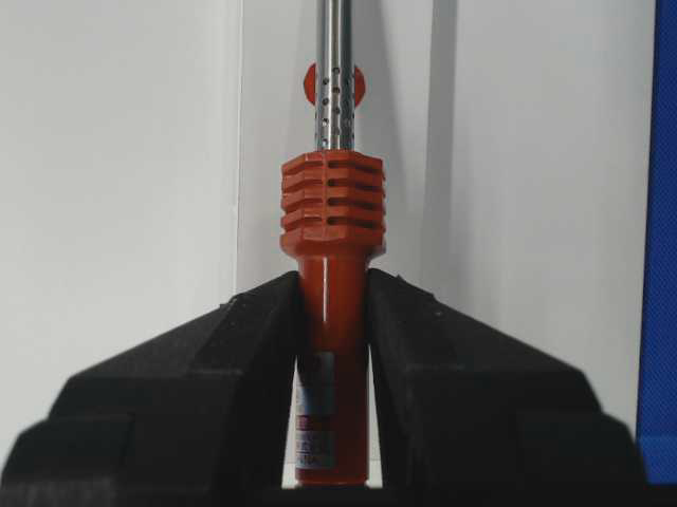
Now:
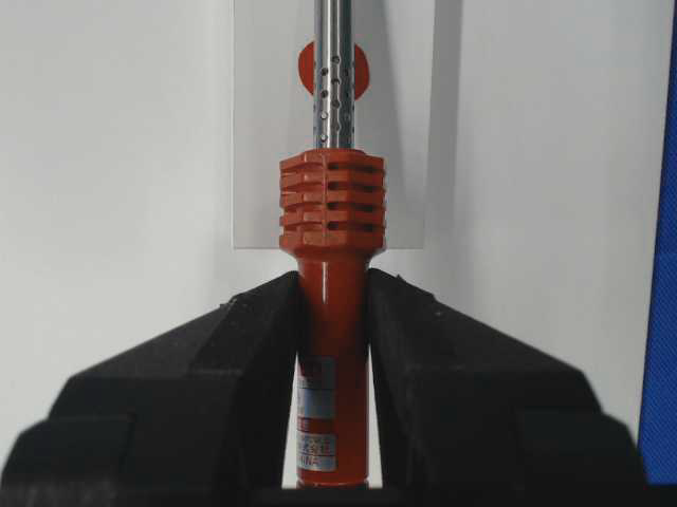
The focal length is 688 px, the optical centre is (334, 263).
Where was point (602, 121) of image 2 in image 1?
[581, 325]
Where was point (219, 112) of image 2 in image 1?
hidden
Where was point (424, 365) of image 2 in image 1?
on the gripper
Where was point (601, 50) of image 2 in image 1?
[578, 260]
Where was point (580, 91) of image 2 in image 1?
[559, 297]
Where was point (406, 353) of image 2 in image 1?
on the gripper
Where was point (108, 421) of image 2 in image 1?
on the gripper
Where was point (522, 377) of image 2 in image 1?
on the gripper
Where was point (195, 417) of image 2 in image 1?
on the gripper
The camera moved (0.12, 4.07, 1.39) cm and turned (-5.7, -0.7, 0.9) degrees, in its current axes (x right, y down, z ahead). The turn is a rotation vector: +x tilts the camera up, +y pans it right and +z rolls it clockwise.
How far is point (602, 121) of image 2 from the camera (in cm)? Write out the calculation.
Same point in image 1: (581, 325)
Lens distortion: small
Corrected for the turn = (581, 325) rotated by (5.7, 0.7, -0.9) degrees = (590, 253)
Shift in y = 253 - 121 = 132 px
Pixels from centre = 253 - 263 = -10 px
Depth = (focal length · move down - pixels from centre · move ahead) / shift = (688 · 4.07 - (-10) · 1.39) / 132 = (2800.16 - (-13.9)) / 132 = 2814.06 / 132 = 21.3 cm
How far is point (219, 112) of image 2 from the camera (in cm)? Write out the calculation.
Same point in image 1: hidden, so can't triangulate
Depth by eye ≈ 20.3 cm
